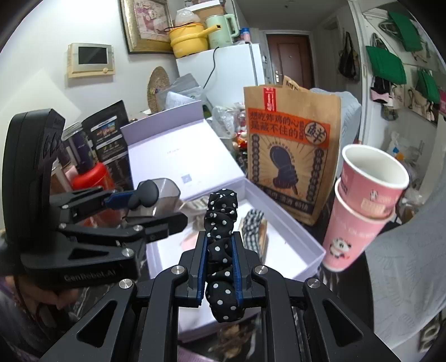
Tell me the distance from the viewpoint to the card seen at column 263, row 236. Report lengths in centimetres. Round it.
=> approximately 25 centimetres
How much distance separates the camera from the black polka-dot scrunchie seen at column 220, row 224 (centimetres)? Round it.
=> approximately 11 centimetres
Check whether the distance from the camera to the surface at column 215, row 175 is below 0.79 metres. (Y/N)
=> Y
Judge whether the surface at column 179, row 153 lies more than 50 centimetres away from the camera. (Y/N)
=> N
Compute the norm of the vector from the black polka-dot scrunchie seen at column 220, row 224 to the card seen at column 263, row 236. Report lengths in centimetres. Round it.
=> approximately 16 centimetres
